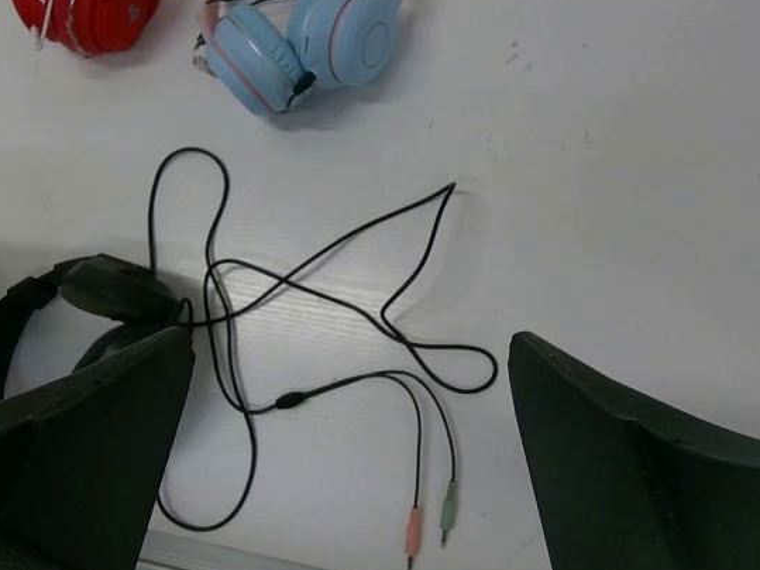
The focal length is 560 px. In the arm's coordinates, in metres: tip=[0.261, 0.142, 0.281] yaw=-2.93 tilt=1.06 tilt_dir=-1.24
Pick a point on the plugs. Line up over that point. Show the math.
Plugs: at (415, 529)
Going straight down, the gripper lands at: (443, 359)
Gap right in the image ≈ -0.022 m
Gap up in the image ≈ -0.119 m
Image right, in the arm's axes = (cos(yaw), sin(yaw)) = (cos(-2.93), sin(-2.93)) = (-0.978, -0.210)
Image up, in the arm's axes = (-sin(yaw), cos(yaw)) = (0.210, -0.978)
Move = gap right * image right + gap up * image up = -0.022 * (-0.978, -0.210) + (-0.119) * (0.210, -0.978) = (-0.003, 0.121) m
Goal = tip + move = (0.261, 0.142) + (-0.003, 0.121) = (0.258, 0.263) m
Length of the move = sqrt((-0.003)^2 + 0.121^2) = 0.121 m
Lined up before moving (within 0.02 m)? 0.121 >= 0.02, so no
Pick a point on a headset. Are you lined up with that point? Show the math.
Headset: at (76, 304)
Going straight down, the gripper lands at: (443, 359)
Gap right in the image ≈ -0.256 m
Gap up in the image ≈ 0.039 m
Image right, in the arm's axes = (cos(yaw), sin(yaw)) = (cos(-2.93), sin(-2.93)) = (-0.978, -0.210)
Image up, in the arm's axes = (-sin(yaw), cos(yaw)) = (0.210, -0.978)
Move = gap right * image right + gap up * image up = -0.256 * (-0.978, -0.210) + 0.039 * (0.210, -0.978) = (0.259, 0.016) m
Goal = tip + move = (0.261, 0.142) + (0.259, 0.016) = (0.520, 0.158) m
Length of the move = sqrt(0.259^2 + 0.016^2) = 0.259 m
Lined up (within 0.02 m)? 0.259 >= 0.02, so no
